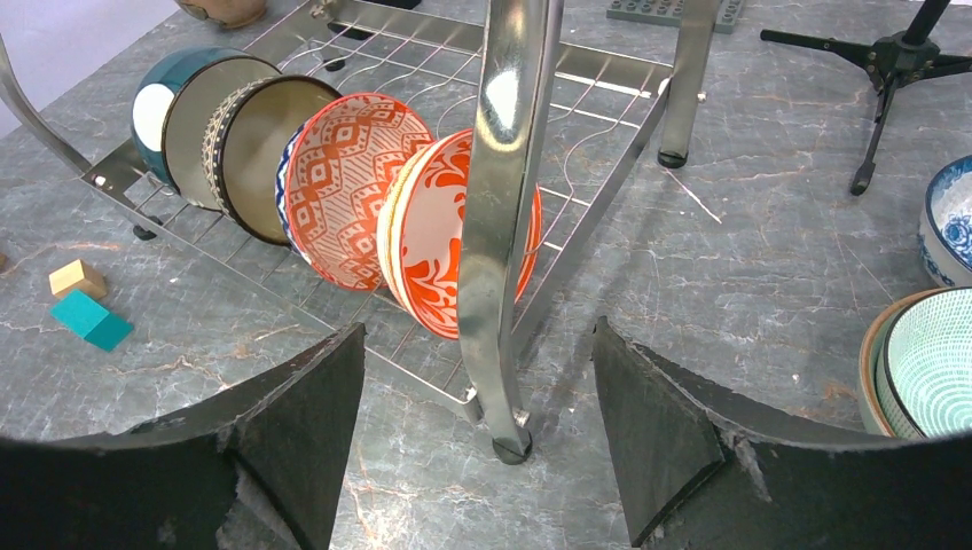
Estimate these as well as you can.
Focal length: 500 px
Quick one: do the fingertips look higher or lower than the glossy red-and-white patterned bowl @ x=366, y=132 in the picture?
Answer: lower
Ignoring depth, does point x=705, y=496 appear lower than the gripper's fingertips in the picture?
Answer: yes
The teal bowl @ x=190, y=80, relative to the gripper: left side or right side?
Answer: left
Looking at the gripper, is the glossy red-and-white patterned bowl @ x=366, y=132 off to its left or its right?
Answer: left
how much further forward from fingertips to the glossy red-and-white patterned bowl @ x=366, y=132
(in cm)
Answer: 16.1
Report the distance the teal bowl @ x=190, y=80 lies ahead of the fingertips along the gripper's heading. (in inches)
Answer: 7.9
